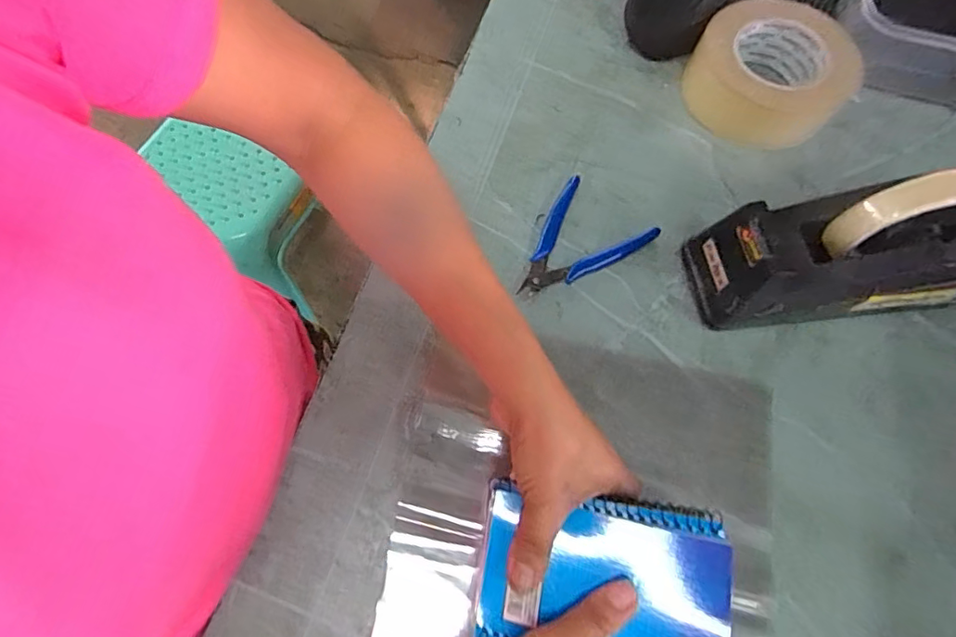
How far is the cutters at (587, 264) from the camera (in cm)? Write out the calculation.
Edge pixels: (517, 293), (659, 227)
Real size ≈ 13.1 cm
Apparent size = sqrt((659 - 517)^2 + (293 - 227)^2) = 157 px
Focal length ≈ 530 px
Depth = focal length * real size / apparent size = 530 * 13.1 / 157 = 44.2 cm
